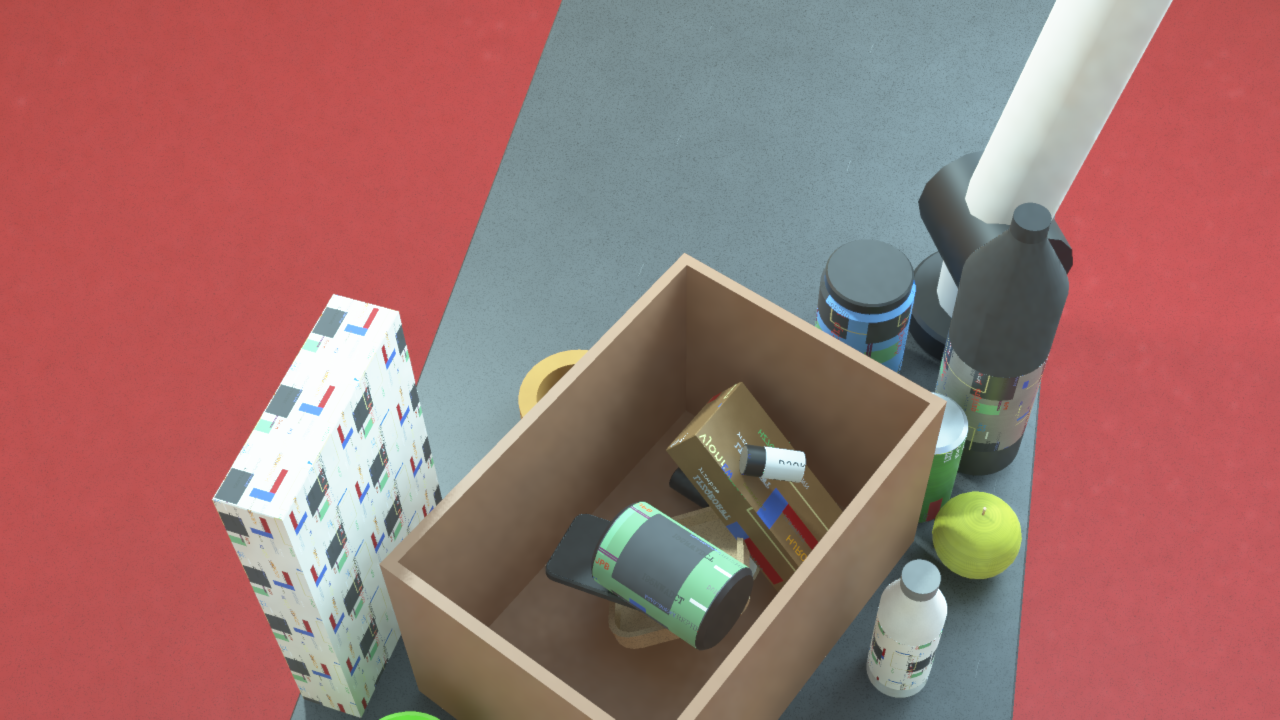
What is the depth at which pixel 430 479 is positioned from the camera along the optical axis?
1333 millimetres

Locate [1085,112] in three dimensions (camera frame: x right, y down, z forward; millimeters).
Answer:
(371, -206, 1293)

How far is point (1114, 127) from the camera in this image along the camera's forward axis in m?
2.97

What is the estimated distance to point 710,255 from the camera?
161.7 cm

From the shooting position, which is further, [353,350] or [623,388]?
[623,388]

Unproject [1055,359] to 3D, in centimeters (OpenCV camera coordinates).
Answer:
(70.9, -0.1, 264.6)

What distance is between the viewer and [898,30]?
1819mm

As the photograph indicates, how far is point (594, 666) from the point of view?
1338 millimetres

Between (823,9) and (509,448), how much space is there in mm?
855

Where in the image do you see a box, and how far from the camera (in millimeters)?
(750, 501), 1296 millimeters

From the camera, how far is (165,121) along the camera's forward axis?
303.6 centimetres

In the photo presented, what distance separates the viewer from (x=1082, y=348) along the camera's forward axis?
265.9 cm

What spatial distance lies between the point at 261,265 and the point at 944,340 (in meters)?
1.64

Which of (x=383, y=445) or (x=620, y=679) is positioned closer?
(x=383, y=445)

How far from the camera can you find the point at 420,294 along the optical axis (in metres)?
2.76

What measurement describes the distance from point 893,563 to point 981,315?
249mm

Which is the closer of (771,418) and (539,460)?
(539,460)

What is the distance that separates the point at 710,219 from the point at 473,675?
0.63 m
